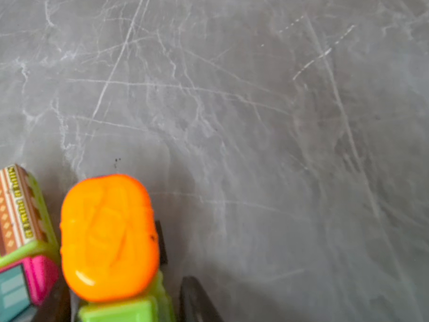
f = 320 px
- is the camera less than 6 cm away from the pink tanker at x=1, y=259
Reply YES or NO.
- NO
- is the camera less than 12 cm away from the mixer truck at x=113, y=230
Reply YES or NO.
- YES
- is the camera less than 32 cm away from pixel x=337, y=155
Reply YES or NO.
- YES
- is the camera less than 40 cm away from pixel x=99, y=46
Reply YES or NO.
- YES
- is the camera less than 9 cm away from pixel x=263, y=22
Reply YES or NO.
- NO
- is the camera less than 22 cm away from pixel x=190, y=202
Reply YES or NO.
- YES
